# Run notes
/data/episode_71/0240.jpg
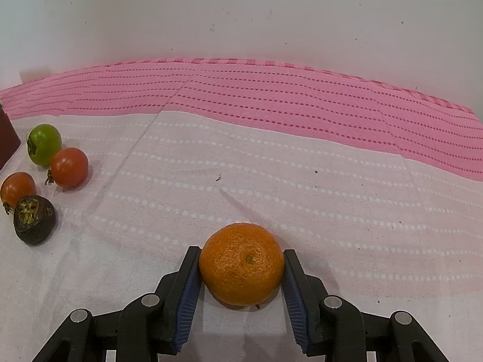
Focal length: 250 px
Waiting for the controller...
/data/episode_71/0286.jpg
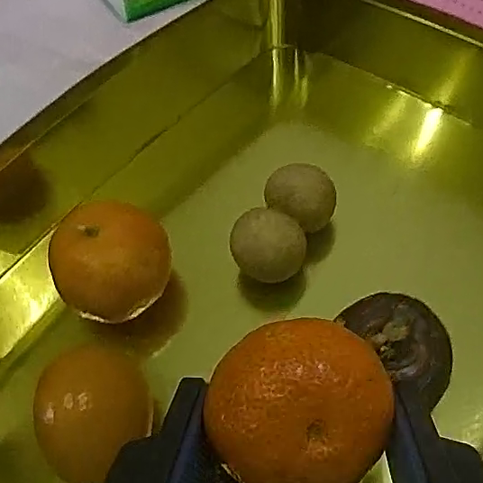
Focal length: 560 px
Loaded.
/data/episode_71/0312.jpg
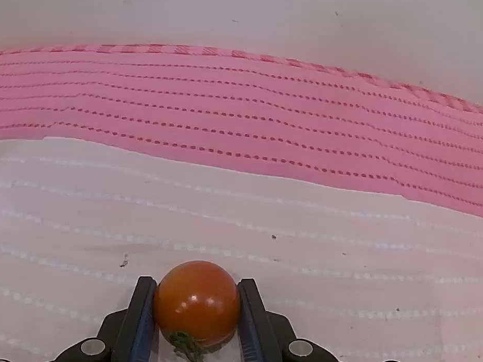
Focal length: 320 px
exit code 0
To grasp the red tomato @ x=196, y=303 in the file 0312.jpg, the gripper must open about 32 mm.
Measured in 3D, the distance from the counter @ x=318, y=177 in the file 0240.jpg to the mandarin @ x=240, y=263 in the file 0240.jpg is 101 mm.
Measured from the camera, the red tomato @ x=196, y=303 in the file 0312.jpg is 101 mm away.
